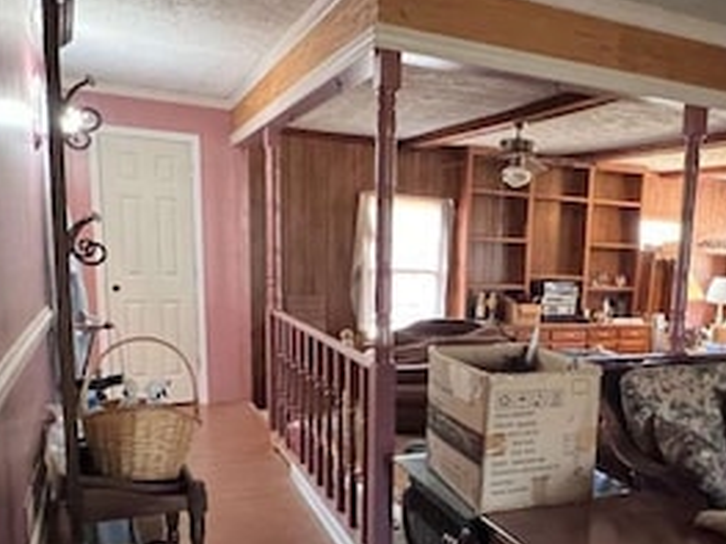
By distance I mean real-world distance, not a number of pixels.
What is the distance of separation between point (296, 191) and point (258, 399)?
1.83 meters

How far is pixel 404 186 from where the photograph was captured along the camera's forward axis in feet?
22.2

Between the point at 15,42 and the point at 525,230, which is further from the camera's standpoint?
the point at 525,230

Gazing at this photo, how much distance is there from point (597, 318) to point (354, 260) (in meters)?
2.46

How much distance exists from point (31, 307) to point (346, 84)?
5.85 feet

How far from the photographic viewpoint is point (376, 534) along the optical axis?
2848 millimetres

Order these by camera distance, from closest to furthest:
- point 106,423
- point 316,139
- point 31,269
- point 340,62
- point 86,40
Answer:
1. point 106,423
2. point 340,62
3. point 31,269
4. point 86,40
5. point 316,139

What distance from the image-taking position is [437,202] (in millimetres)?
6875

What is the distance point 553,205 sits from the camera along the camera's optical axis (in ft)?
23.7

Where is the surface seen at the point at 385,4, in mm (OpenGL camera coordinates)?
(124, 923, -2723)

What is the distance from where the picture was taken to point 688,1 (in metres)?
2.88

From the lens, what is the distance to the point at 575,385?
2156 millimetres

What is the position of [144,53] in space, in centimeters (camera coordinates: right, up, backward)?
(-116, 121, -478)

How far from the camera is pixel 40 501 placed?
132 inches

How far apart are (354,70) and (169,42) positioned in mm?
1742

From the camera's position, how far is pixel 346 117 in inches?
229

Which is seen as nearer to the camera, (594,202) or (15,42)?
(15,42)

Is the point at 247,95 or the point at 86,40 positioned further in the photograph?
the point at 247,95

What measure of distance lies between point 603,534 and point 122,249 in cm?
479

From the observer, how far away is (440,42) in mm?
2776

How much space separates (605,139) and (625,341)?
6.42 ft

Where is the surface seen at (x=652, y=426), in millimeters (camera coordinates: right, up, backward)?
(1130, -598, -2527)

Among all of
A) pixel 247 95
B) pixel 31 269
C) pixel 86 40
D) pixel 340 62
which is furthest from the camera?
pixel 247 95
